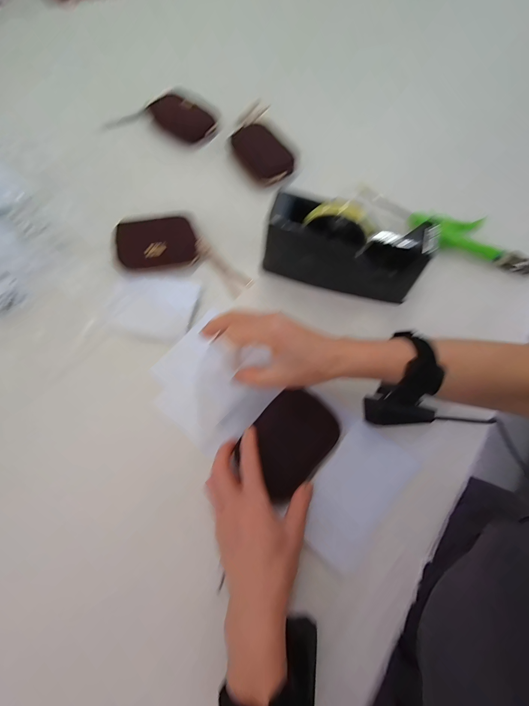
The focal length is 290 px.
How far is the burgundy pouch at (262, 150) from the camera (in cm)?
46.0
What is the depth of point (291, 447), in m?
0.307
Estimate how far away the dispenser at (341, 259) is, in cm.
35.5
